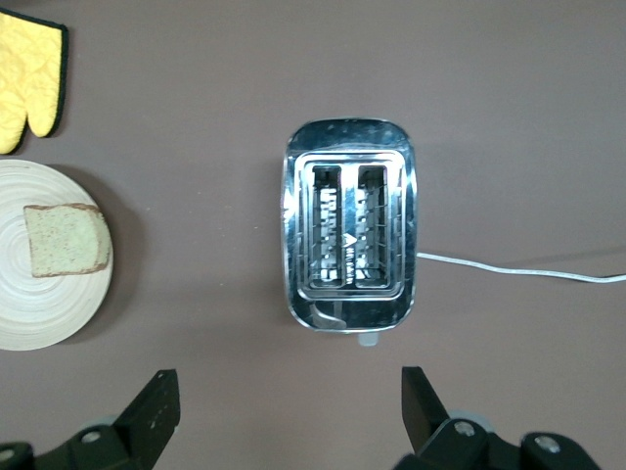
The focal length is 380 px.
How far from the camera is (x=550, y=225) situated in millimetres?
599

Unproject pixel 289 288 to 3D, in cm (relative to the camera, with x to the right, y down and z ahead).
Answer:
(-3.1, 6.1, 44.4)

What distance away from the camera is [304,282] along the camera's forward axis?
0.445 m

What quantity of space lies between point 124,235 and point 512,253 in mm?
634

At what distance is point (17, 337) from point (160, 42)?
539 millimetres

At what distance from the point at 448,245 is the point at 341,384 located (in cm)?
28.7

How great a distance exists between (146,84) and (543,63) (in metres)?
0.635

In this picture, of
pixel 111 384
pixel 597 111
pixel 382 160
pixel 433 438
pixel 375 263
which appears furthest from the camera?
pixel 111 384

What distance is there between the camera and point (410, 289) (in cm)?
43.7

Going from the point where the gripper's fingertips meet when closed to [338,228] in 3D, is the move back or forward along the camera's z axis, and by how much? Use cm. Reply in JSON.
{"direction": "forward", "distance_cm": 30.7}

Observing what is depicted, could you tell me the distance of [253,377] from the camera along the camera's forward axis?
0.630 m

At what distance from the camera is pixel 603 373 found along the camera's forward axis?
607 millimetres

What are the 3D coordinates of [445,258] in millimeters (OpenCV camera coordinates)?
(209, 36, 605)

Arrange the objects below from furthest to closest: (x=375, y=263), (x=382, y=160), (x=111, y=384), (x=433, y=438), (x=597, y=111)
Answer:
(x=111, y=384) → (x=597, y=111) → (x=375, y=263) → (x=382, y=160) → (x=433, y=438)

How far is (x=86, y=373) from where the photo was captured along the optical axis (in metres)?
0.642

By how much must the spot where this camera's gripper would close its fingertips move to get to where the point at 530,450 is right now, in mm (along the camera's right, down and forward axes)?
(65, -6, -70)

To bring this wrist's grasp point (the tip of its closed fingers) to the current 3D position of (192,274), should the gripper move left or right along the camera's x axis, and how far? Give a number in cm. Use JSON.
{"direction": "left", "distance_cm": 19.3}

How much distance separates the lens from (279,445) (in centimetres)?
63.4

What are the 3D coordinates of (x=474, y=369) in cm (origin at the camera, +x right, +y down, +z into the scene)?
(26.1, 21.7, 61.5)

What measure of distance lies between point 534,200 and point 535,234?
0.055 meters

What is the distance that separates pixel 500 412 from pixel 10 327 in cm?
82.2

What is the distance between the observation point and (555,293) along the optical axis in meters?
0.604

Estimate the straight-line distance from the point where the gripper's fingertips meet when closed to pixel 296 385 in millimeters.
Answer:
501

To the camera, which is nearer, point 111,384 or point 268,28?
point 268,28

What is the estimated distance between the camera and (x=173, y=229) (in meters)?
0.624

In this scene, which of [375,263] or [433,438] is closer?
[433,438]
